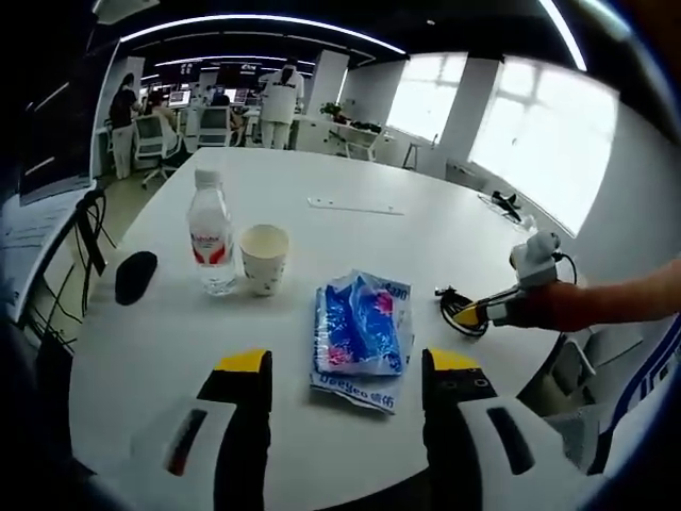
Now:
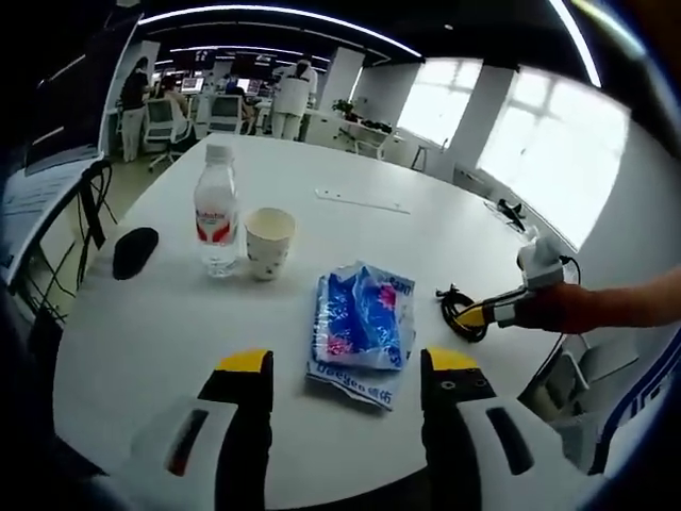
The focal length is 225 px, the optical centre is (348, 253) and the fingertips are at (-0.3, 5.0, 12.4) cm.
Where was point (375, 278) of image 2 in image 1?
[370, 286]
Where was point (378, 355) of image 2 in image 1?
[378, 362]
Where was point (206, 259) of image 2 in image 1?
[206, 279]
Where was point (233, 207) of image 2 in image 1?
[226, 228]
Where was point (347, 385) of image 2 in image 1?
[349, 393]
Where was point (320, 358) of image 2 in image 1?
[322, 369]
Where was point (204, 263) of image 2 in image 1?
[204, 283]
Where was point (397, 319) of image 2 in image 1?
[395, 325]
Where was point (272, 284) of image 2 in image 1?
[271, 299]
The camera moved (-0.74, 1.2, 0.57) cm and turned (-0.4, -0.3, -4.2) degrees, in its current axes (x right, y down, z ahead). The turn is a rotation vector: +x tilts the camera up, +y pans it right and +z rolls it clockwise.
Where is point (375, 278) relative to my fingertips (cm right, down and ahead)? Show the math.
In image 1: (370, 286)
Lens distortion: small
With the camera's turn undone = (370, 286) rotated by (0.4, 0.3, 4.2) degrees = (369, 286)
Shift in y = 286 - 278 = 8 px, too small to triangulate
Estimated depth ≈ 31.3 cm
Right of the camera = (x - centre x) · depth / focal length = (375 - 348) · 31.3 / 225 = 3.8 cm
Down from the camera = (y - centre y) · depth / focal length = (278 - 253) · 31.3 / 225 = 3.5 cm
Offset = (right, down, depth) - fingertips = (3.8, 3.5, 31.3) - (-0.3, 5.0, 12.4) = (4.1, -1.5, 18.9) cm
Between the fingers? no
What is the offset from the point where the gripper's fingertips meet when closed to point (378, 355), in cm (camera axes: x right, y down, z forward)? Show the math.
In image 1: (378, 362)
Lens distortion: small
With the camera's turn undone = (378, 362) rotated by (0.4, 0.3, 4.2) degrees = (371, 362)
Shift in x = 371 - 378 = -7 px, too small to triangulate
Estimated depth ≈ 21.4 cm
Right of the camera ≈ 3.2 cm
Down from the camera ≈ 10.5 cm
Offset = (right, down, depth) - fingertips = (3.2, 10.5, 21.4) - (-0.3, 5.0, 12.4) = (3.5, 5.5, 9.0) cm
Between the fingers? no
